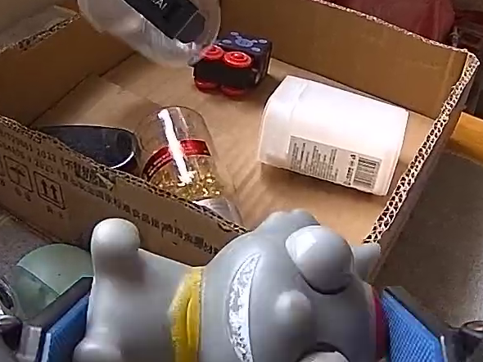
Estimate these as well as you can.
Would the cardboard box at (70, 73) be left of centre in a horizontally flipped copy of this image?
No
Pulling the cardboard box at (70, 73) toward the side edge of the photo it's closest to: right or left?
Left
